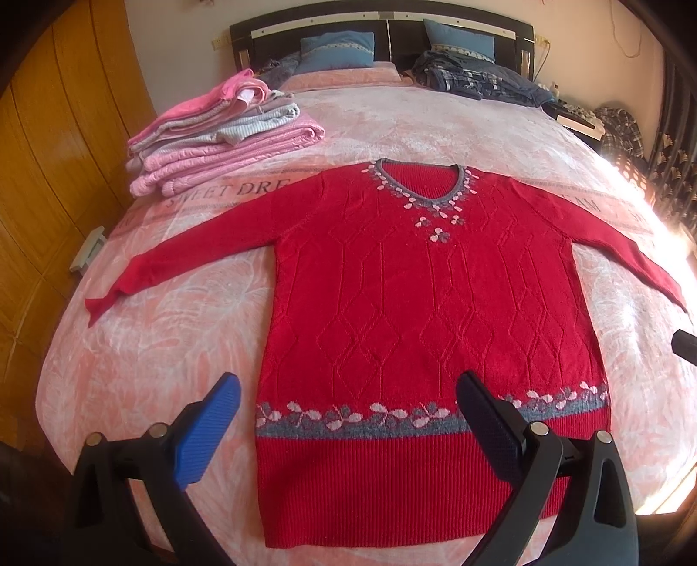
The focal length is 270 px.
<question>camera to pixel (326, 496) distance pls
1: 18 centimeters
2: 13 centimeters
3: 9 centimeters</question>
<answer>1</answer>
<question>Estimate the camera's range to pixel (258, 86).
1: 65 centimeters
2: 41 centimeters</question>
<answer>2</answer>
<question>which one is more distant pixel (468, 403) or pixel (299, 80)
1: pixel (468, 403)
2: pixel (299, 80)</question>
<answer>2</answer>
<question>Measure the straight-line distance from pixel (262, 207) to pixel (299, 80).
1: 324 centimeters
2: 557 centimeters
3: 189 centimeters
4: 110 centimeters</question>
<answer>4</answer>
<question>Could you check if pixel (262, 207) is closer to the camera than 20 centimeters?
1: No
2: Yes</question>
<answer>1</answer>
